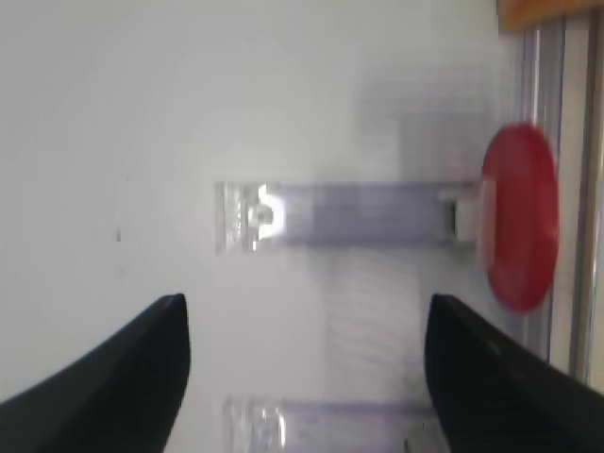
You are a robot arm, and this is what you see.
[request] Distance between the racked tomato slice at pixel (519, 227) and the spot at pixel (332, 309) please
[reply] 12.0 cm
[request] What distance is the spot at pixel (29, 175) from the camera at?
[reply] 28.6 cm
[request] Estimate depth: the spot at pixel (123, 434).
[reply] 8.2 cm
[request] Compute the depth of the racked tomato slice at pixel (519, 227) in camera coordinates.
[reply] 19.8 cm
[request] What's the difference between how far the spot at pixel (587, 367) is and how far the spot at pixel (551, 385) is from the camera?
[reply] 18.3 cm
